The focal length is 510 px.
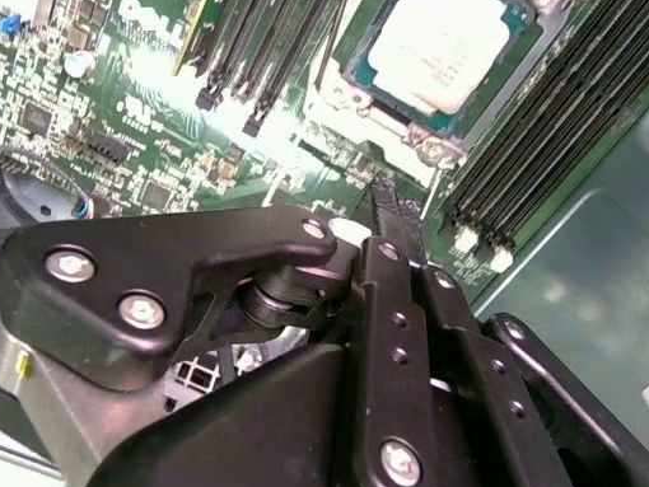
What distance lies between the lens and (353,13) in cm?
19.4

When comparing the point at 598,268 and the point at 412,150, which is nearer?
the point at 598,268

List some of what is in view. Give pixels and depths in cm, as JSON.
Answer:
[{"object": "cpu", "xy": [435, 41], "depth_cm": 19.1}]

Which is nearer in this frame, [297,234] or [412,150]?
[297,234]

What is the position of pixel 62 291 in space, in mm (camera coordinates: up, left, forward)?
(-6, 34, 66)

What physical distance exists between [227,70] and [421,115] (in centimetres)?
8.1

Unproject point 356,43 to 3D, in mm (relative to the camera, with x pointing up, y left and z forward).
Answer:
(78, -13, 199)

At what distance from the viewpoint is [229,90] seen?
20.5 centimetres

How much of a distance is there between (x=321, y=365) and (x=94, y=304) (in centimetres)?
3.5

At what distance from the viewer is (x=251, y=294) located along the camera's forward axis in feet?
0.358

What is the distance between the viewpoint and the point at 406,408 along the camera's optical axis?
0.071 m

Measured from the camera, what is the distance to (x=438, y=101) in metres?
0.202

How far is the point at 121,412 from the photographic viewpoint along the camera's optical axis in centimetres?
6.6

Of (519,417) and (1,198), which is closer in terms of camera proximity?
(519,417)

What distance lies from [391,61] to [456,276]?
0.111 meters

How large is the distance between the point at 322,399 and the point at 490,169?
171 mm

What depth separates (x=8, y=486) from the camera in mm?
223

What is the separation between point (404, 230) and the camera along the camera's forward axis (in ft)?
0.460
